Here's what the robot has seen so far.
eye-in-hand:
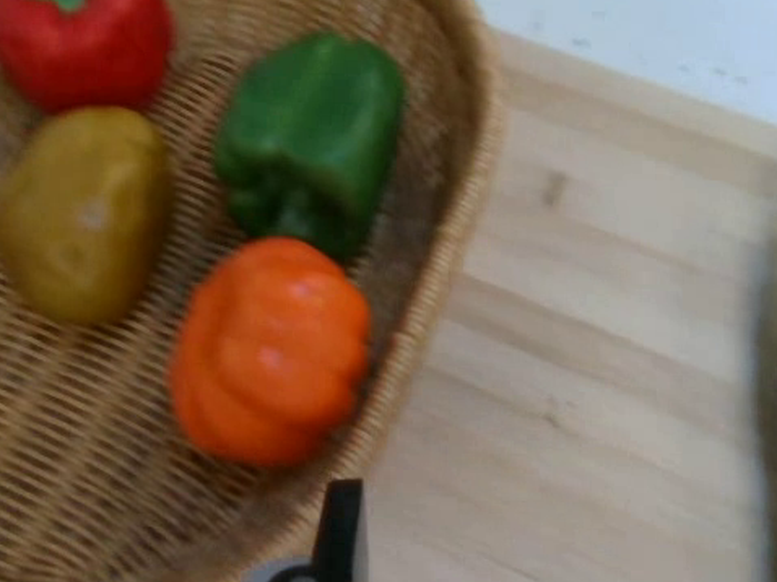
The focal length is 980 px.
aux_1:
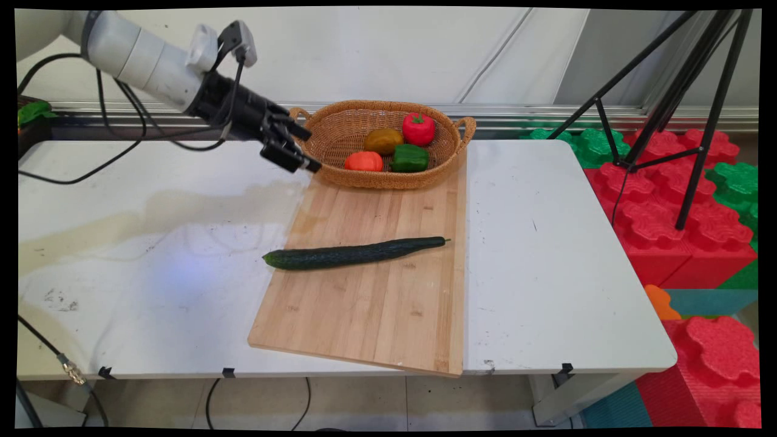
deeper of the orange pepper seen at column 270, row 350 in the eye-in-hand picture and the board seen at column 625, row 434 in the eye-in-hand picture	The board
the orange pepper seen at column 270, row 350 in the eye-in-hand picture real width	0.069 m
